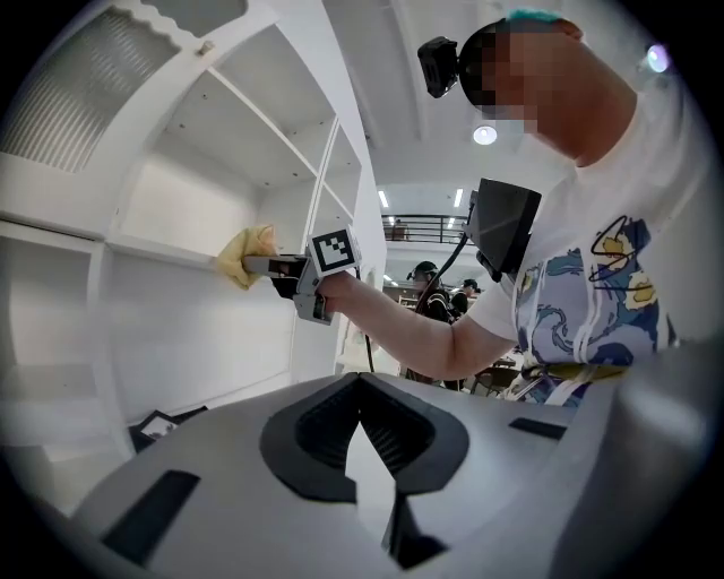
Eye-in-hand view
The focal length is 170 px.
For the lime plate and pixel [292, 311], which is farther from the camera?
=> not in frame
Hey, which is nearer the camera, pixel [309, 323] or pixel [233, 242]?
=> pixel [233, 242]
